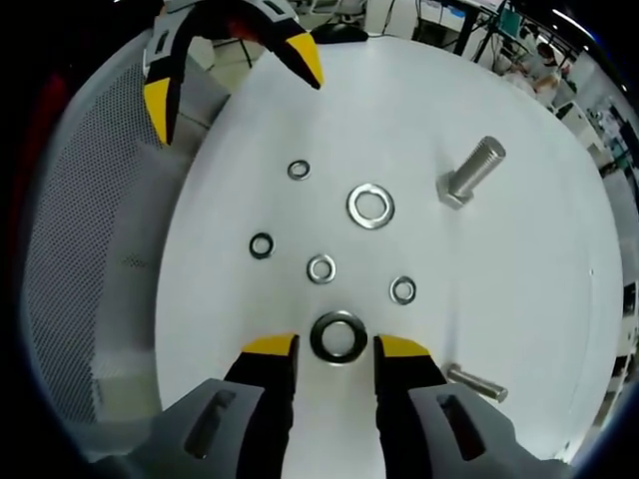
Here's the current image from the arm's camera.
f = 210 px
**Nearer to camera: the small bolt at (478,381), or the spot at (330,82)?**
small bolt at (478,381)

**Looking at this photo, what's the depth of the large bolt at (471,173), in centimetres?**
11.5

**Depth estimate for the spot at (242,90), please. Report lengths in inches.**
7.9

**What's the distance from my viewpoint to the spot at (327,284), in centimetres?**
13.6

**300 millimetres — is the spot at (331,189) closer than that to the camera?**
Yes.

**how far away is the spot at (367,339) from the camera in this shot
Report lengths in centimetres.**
12.6

